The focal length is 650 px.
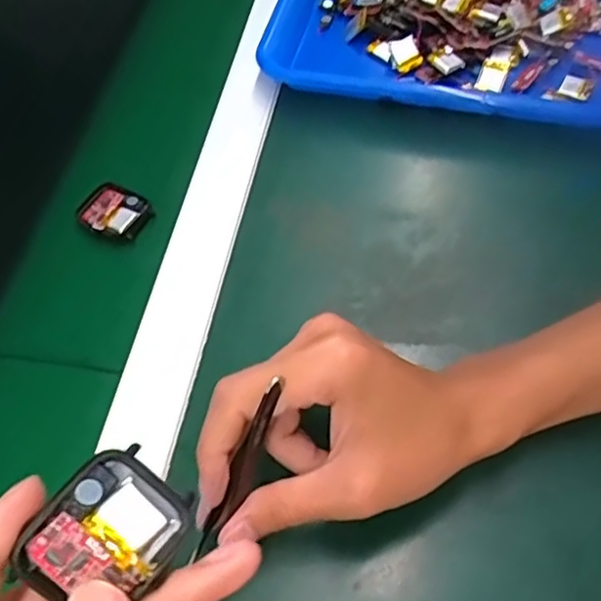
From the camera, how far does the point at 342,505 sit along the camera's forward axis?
26.5 centimetres

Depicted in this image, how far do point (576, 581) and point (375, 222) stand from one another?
0.790ft

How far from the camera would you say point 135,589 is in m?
0.183

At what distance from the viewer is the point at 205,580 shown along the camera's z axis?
18.7cm

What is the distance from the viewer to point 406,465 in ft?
0.886

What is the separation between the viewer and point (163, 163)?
690mm

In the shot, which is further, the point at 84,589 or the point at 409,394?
the point at 409,394

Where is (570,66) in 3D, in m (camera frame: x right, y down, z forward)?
(0.193, -0.166, 0.471)

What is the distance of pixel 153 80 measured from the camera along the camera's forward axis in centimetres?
63.9

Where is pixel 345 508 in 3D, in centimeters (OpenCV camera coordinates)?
(1.9, 8.7, 26.5)

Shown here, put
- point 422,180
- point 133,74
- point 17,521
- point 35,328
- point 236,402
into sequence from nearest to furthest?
1. point 17,521
2. point 236,402
3. point 35,328
4. point 422,180
5. point 133,74

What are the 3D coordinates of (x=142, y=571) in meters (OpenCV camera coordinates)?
(-0.046, 0.079, 0.185)

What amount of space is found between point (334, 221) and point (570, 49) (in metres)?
0.223

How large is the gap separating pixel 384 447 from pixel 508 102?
277mm

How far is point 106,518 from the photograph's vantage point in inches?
7.37

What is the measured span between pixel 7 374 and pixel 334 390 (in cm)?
22.5

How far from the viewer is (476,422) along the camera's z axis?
0.930 ft

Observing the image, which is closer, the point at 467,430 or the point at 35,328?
the point at 467,430

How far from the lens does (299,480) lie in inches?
10.72

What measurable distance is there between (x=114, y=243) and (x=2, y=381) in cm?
11.0

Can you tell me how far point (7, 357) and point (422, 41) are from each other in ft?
1.175

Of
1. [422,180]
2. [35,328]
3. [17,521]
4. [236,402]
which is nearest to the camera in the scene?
[17,521]
